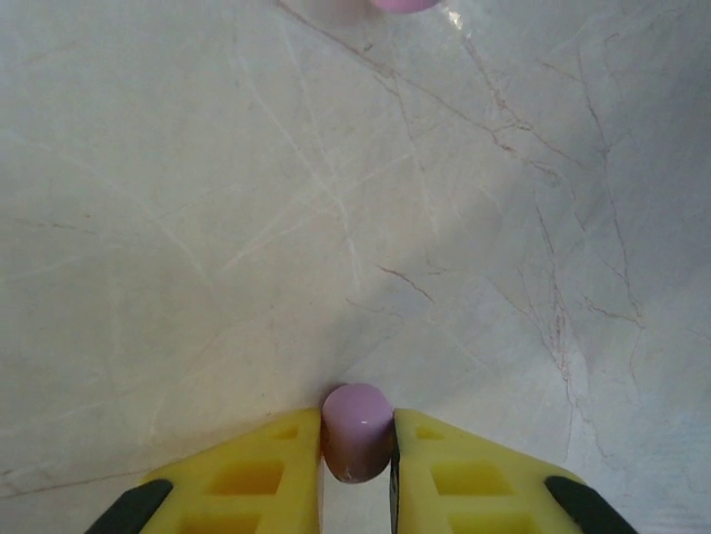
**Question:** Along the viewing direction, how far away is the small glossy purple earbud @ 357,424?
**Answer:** 3.2 inches.

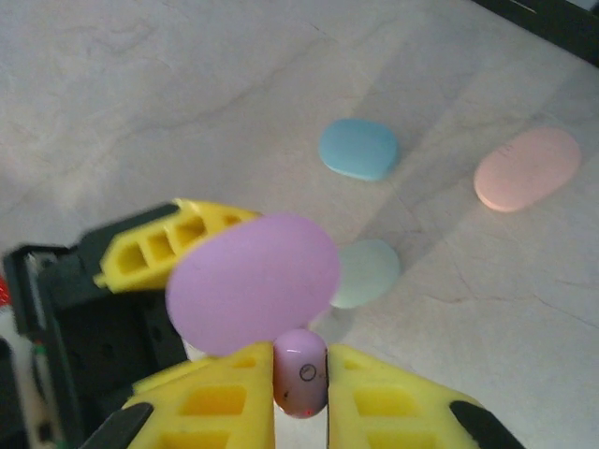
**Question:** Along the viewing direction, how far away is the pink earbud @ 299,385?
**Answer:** 3.3 inches.

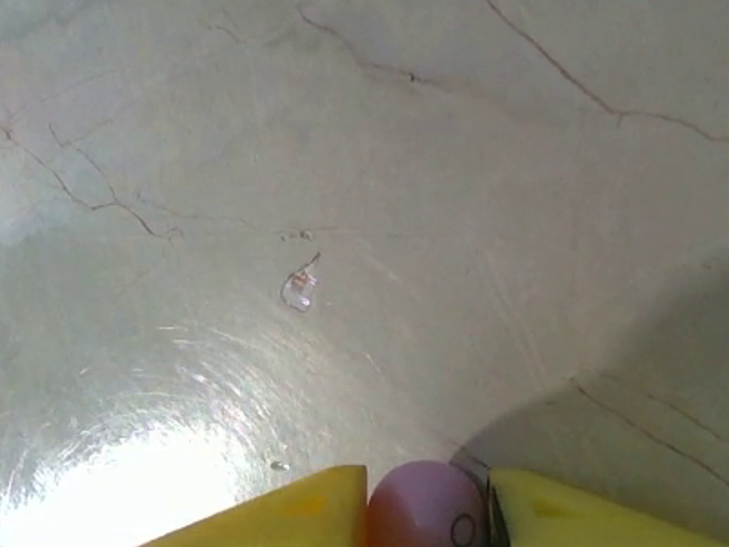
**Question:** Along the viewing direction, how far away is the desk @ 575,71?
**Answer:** 2.8 inches.

